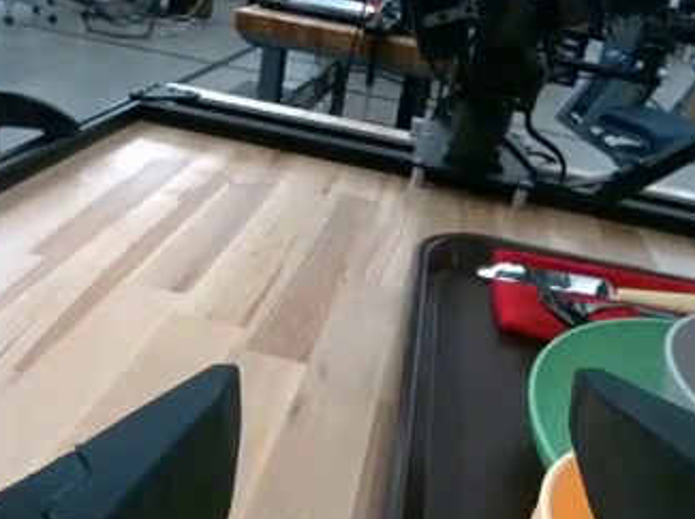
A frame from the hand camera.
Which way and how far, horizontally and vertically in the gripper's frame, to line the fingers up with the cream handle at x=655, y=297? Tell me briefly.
You'd move 0.207 meters to the right and 0.125 meters down.

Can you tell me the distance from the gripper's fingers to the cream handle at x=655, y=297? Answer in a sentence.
Measured from the fingertips, the cream handle at x=655, y=297 is 0.443 meters away.

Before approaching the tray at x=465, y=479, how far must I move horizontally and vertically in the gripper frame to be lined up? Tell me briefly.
It's 0.043 meters to the right and 0.147 meters down.

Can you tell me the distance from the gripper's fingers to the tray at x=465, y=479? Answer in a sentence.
Measured from the fingertips, the tray at x=465, y=479 is 0.240 meters away.

